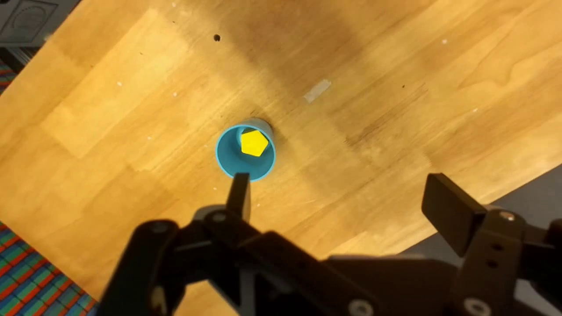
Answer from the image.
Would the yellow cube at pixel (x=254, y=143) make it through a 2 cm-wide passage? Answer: No.
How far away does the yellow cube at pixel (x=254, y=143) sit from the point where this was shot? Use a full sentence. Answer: The yellow cube at pixel (x=254, y=143) appears at a camera distance of 46.0 cm.
